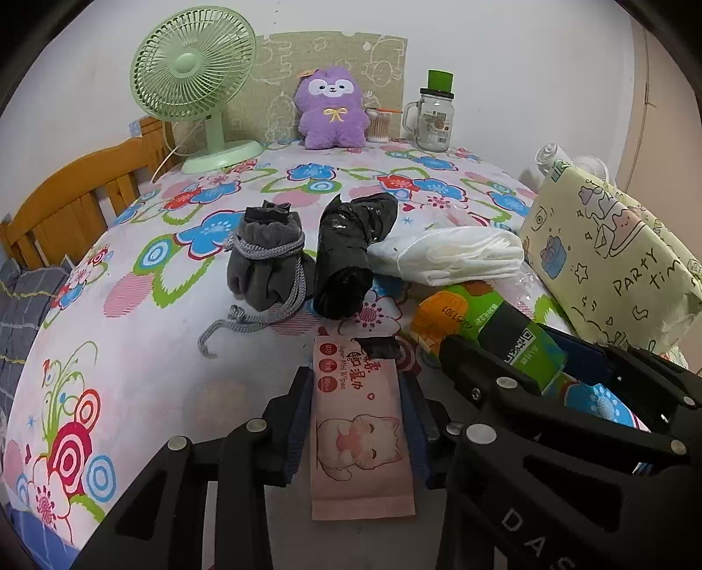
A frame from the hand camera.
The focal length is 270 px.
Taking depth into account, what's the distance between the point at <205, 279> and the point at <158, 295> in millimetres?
42 millimeters
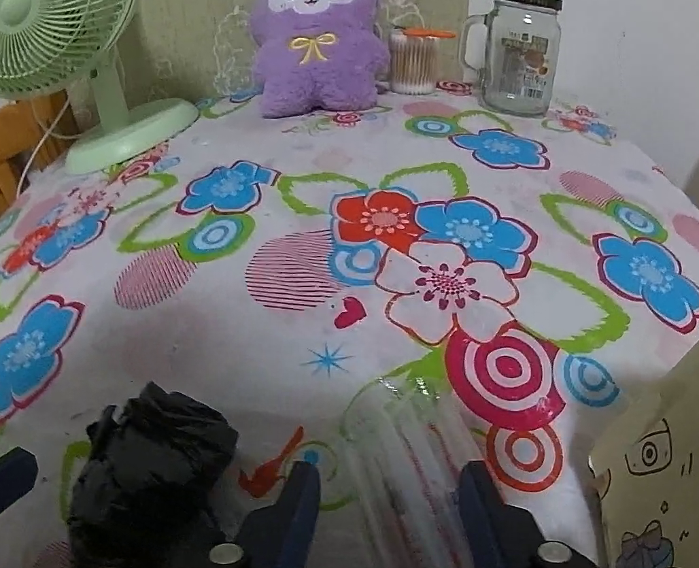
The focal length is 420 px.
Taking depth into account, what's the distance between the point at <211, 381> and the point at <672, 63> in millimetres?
713 millimeters
